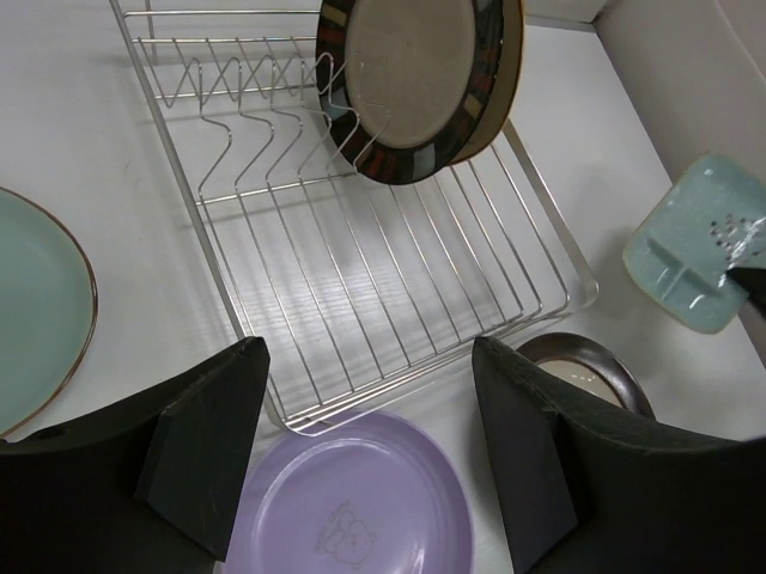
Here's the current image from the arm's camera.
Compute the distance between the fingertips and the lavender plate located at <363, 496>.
274 mm, roughly.
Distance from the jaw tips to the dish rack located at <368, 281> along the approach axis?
211 mm or so.
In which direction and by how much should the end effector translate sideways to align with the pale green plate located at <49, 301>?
Looks like 236 mm to the left.
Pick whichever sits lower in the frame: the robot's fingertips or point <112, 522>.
Point <112, 522> is lower in the frame.
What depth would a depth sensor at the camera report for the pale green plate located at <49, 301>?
Depth: 334 mm.
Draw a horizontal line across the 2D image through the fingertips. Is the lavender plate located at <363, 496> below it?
Yes.
